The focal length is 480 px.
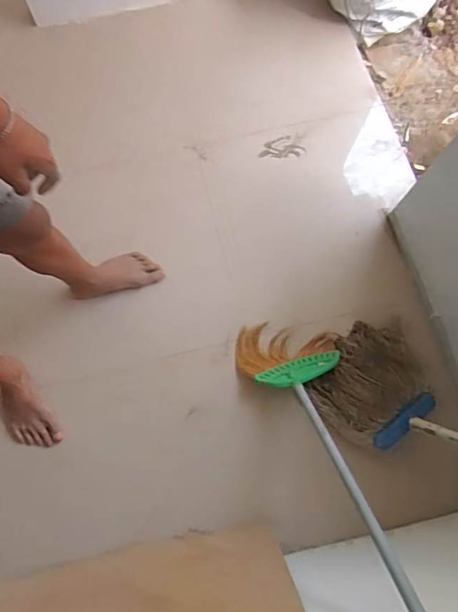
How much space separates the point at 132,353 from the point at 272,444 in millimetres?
414

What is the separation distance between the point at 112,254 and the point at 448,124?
1105 mm

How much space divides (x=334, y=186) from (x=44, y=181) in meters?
0.942

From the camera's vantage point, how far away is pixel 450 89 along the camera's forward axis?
5.016ft

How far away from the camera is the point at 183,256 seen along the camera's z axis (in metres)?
1.303

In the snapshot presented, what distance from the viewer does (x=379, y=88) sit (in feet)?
4.904

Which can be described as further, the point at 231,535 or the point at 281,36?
the point at 281,36

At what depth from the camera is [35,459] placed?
1194 millimetres

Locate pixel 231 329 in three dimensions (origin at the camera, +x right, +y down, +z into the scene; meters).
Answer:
(0.002, 0.055, 1.262)

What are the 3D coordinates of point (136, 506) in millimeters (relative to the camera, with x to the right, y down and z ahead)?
(-225, 468, 1188)

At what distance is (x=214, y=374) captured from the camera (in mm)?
1242

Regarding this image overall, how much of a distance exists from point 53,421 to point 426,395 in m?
0.891

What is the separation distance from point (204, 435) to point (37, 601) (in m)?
0.469

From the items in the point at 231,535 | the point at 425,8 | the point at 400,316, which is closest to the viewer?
the point at 231,535

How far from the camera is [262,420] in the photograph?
1.202 m

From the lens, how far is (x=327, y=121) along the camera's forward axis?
4.536ft

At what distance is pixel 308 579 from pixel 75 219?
99.8 centimetres

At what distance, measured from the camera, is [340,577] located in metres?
1.022

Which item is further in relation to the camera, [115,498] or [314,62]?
[314,62]

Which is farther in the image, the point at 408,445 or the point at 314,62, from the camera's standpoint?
the point at 314,62

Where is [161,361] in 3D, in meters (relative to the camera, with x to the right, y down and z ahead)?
(-0.178, 0.138, 1.258)

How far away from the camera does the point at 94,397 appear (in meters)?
1.243

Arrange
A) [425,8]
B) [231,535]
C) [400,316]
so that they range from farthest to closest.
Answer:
[425,8] > [400,316] > [231,535]
